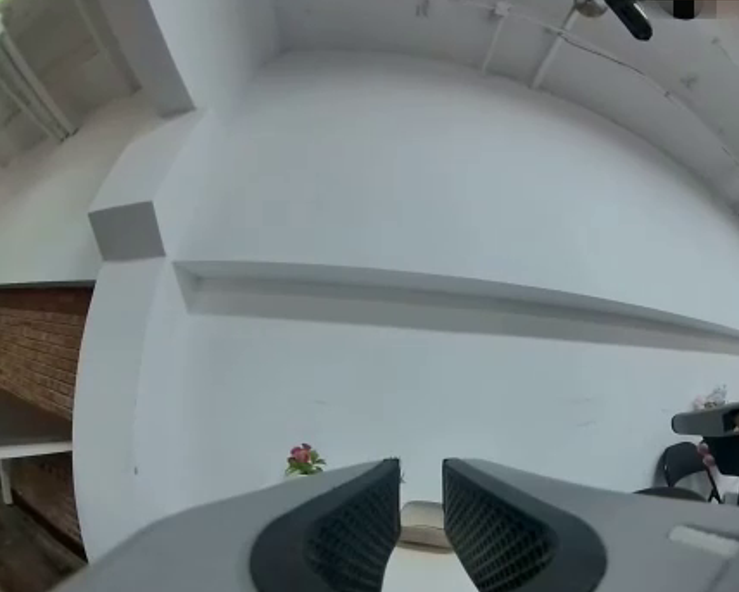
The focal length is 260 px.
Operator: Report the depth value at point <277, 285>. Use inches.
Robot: Looks like 41.6 in.
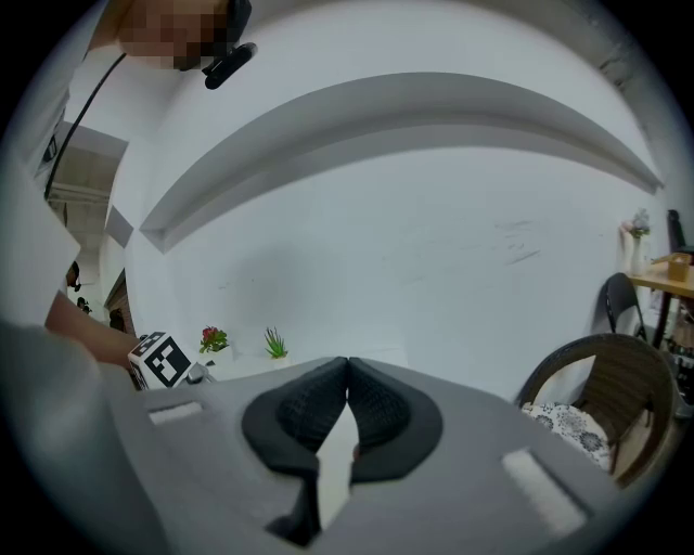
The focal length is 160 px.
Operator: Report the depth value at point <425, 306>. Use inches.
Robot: Looks like 17.0 in.
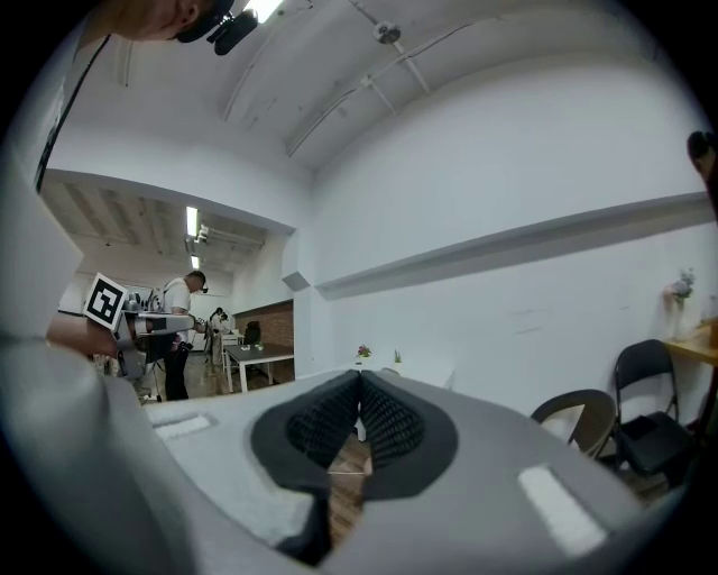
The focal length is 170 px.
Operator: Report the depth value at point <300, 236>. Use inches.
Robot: Looks like 70.1 in.
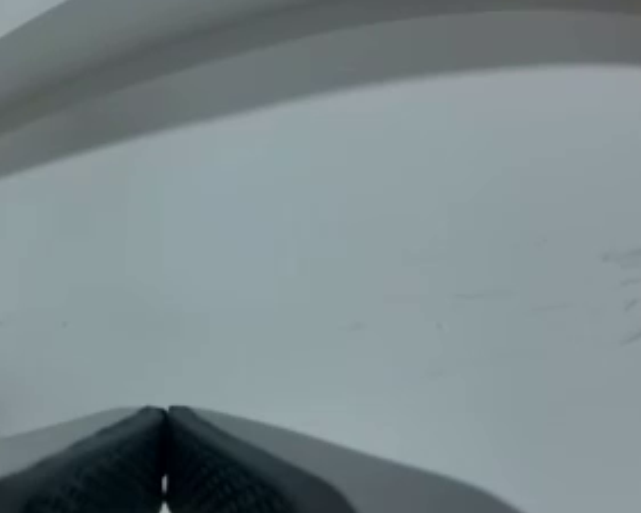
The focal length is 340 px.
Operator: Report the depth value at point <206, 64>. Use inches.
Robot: Looks like 18.3 in.
